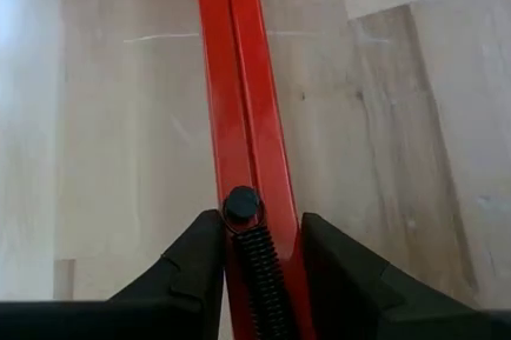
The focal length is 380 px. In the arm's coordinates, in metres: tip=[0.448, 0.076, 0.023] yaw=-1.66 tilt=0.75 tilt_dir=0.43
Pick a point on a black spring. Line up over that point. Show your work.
Black spring: pixel (263, 293)
Where the gripper would land: (265, 232)
Gap right in the picture ≈ 0.005 m
Gap up in the picture ≈ -0.017 m
Picture right, in the arm's axes = (cos(yaw), sin(yaw)) = (cos(-1.66), sin(-1.66)) = (-0.089, -0.996)
Picture up, in the arm's axes = (-sin(yaw), cos(yaw)) = (0.996, -0.089)
Move = gap right × picture right + gap up × picture up = 0.005 × (-0.089, -0.996) + (-0.017) × (0.996, -0.089) = (-0.017, -0.003) m
Target = tip + move = (0.448, 0.076) + (-0.017, -0.003) = (0.431, 0.073) m
Length of the move = √((-0.017)² + (-0.003)²) = 0.017 m
Lined up before moving (within 0.02 m)? 0.017 < 0.02, so yes
